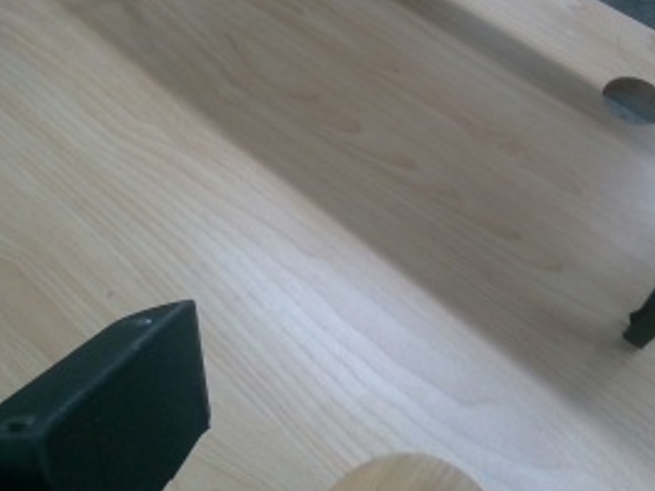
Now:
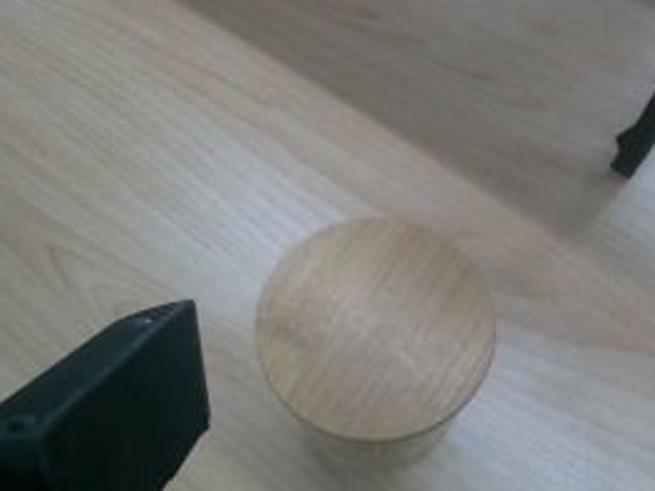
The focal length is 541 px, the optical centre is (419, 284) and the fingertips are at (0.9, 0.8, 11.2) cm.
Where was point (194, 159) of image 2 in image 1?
[244, 309]
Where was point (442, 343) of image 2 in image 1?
out of view
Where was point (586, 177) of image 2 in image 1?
[599, 344]
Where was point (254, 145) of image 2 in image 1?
[297, 297]
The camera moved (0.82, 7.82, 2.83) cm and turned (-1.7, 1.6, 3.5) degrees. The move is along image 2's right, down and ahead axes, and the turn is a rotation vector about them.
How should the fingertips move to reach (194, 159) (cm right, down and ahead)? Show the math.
Match in image 1: (244, 309)
Lens distortion: small
Corrected for the turn = (244, 309) rotated by (1.7, -1.6, -3.5) degrees = (229, 304)
Disparity in y = 304 − 159 = 145 px
Pixels from centre = 304 − 284 = 20 px
Depth = (focal length × move down − pixels from centre × move ahead) ÷ disparity = (541 × 7.82 − 20 × 2.83) ÷ 145 = (4230.62 − 56.6) ÷ 145 = 4174.02 ÷ 145 = 28.8 cm
Right of the camera = (x − centre x) × depth ÷ focal length = (194 − 419) × 28.8 ÷ 541 = -12.0 cm
Down from the camera = (y − centre y) × depth ÷ focal length = (159 − 284) × 28.8 ÷ 541 = -6.7 cm
Offset = (right, down, depth) − fingertips = (-12.0, -6.7, 28.8) − (0.9, 0.8, 11.2) = (-12.9, -7.5, 17.6) cm
Between the fingers? no
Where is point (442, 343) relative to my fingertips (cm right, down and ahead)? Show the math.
Match in image 1: out of view, so can't triangulate
Depth ≈ 15.2 cm
Right of the camera = (x − centre x) × depth ÷ focal length = (442 − 419) × 15.2 ÷ 541 = 0.6 cm
Down from the camera = (y − centre y) × depth ÷ focal length = (343 − 284) × 15.2 ÷ 541 = 1.7 cm
Offset = (right, down, depth) − fingertips = (0.6, 1.7, 15.2) − (0.9, 0.8, 11.2) = (-0.3, 0.9, 4.0) cm
Between the fingers? no
